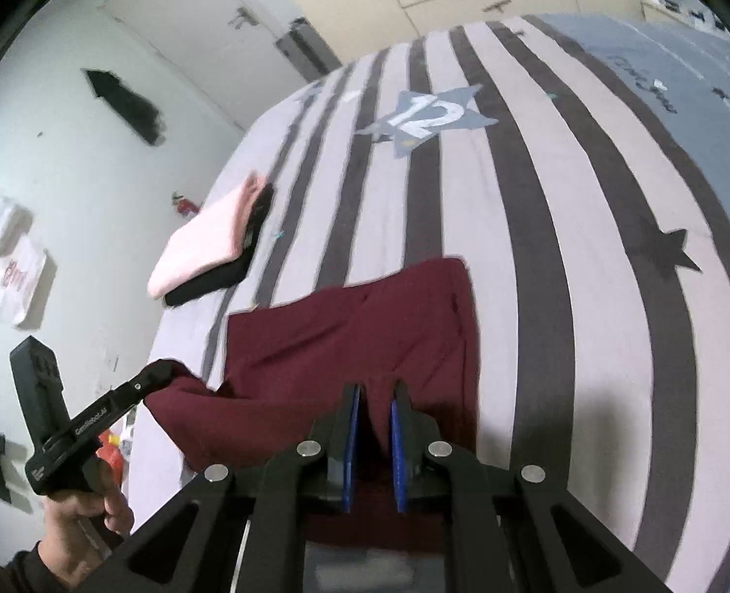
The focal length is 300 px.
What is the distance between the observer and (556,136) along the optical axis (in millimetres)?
243

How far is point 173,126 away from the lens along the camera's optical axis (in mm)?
1602

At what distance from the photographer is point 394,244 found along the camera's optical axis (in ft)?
0.949

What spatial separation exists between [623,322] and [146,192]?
218.4cm

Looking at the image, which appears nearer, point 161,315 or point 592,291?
point 592,291

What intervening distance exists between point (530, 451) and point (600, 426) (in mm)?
50

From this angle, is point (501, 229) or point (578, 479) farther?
point (501, 229)

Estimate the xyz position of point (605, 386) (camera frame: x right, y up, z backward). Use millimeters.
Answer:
(156, -57, -142)

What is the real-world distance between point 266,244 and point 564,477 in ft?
1.429

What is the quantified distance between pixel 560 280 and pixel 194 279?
0.515 metres

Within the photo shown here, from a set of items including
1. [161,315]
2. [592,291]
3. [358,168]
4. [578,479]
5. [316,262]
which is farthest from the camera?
[161,315]

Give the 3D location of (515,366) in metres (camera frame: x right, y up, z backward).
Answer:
(0.102, -0.047, -0.184)

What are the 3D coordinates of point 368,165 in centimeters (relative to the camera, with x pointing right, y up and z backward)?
(0.4, 17.6, -37.7)

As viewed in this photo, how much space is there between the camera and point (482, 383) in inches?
7.51

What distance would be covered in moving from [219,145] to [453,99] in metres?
2.246

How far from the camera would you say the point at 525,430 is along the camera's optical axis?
0.527ft

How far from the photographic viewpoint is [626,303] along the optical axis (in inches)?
6.08

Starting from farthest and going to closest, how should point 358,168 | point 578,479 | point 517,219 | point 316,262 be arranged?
point 358,168, point 316,262, point 517,219, point 578,479

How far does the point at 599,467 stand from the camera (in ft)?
0.397

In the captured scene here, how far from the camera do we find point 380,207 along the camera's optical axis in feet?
1.068

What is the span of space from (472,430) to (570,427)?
67mm

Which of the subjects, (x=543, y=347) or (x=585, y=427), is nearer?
(x=585, y=427)

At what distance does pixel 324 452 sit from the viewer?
0.071 meters
